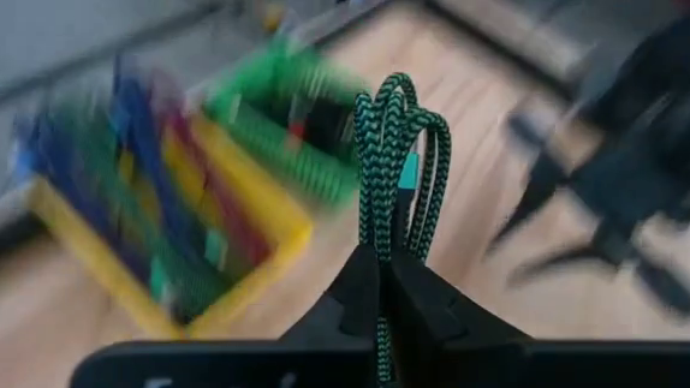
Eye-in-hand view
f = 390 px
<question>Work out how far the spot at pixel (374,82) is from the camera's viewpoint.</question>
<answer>~0.455 m</answer>
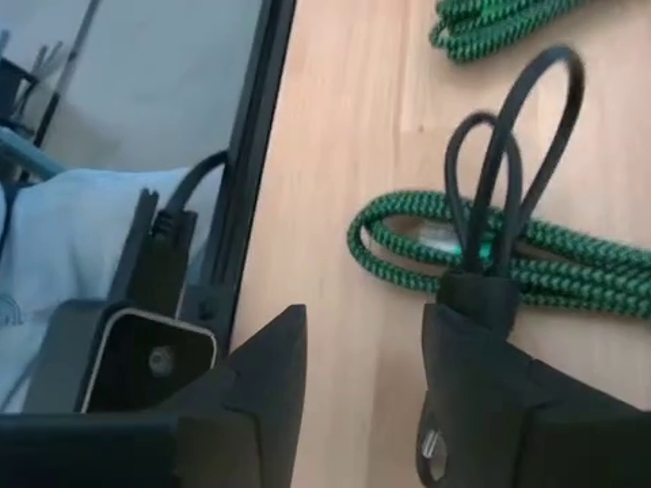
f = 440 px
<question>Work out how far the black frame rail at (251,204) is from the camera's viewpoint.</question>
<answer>~0.176 m</answer>
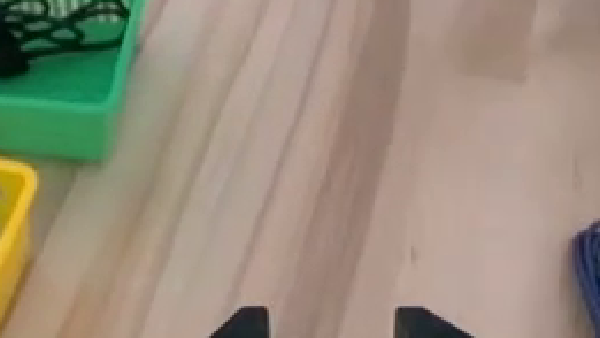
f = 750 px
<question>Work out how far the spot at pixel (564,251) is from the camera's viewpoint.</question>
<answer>~0.358 m</answer>
